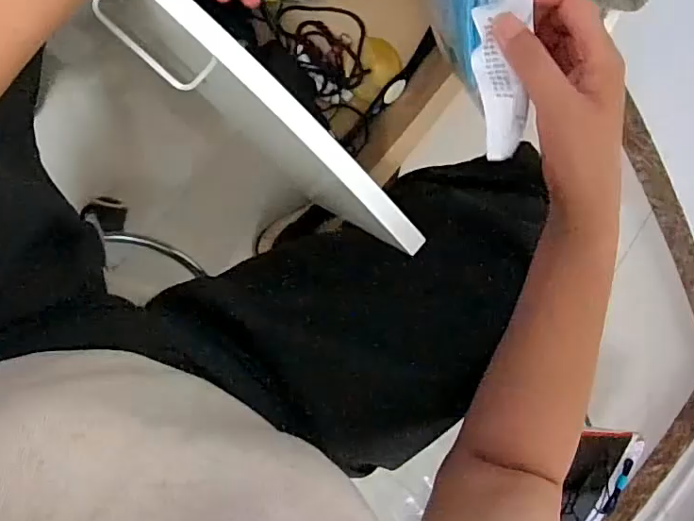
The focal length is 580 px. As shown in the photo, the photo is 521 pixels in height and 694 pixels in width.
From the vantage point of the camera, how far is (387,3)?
47.7cm

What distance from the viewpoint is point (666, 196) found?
1.121 meters

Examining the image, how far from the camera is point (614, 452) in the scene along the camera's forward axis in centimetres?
88.6

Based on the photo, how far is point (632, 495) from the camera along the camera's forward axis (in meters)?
1.539

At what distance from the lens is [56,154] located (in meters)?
0.669

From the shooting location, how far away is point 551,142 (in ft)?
0.911

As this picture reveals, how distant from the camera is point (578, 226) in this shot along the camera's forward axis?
29.7cm

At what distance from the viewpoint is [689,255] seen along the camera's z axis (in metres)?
1.233

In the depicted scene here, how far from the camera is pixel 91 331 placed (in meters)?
0.455
